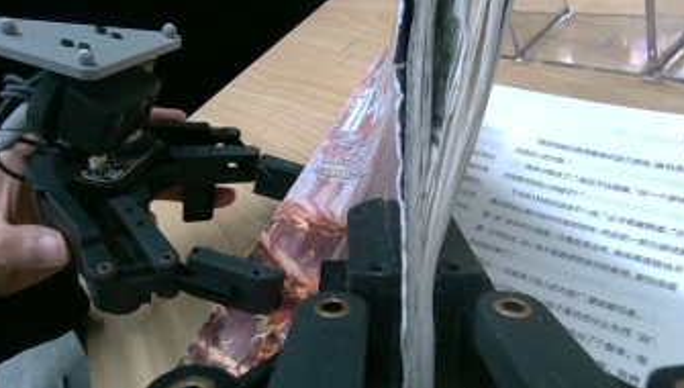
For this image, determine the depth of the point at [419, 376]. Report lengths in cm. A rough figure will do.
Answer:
I'd estimate 8 centimeters.
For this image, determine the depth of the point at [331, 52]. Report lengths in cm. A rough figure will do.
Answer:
I'd estimate 43 centimeters.
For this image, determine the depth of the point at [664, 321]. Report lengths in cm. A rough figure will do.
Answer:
I'd estimate 14 centimeters.
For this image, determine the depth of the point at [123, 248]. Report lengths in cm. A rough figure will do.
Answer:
I'd estimate 19 centimeters.
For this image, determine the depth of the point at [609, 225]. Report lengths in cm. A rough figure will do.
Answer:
I'd estimate 17 centimeters.
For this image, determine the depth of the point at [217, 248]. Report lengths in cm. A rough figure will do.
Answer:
I'd estimate 30 centimeters.
